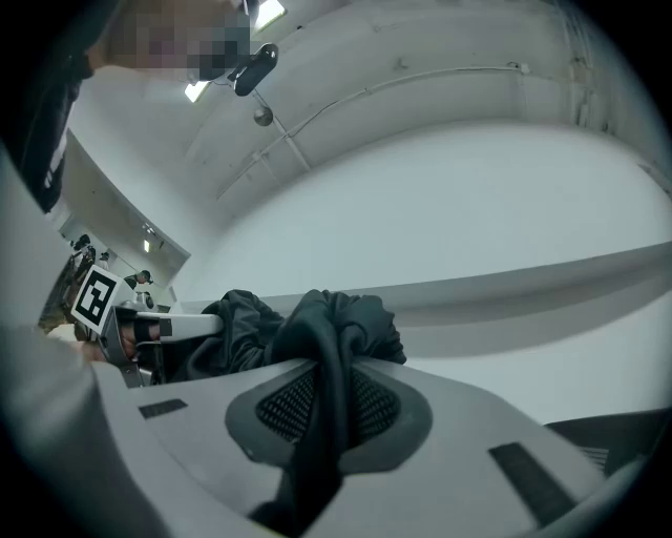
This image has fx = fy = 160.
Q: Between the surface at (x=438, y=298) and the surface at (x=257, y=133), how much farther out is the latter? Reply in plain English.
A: 1.0 metres.
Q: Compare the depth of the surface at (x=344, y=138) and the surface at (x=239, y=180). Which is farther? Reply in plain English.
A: I'd go with the surface at (x=239, y=180).
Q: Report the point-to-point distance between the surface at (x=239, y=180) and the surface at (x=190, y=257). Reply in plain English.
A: That's roughly 1.2 metres.
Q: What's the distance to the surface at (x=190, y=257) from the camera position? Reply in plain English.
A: Its depth is about 1.6 metres.
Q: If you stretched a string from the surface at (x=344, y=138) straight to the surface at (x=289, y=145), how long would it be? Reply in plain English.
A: Close to 0.6 metres.
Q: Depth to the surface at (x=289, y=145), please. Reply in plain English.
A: That's 1.3 metres.
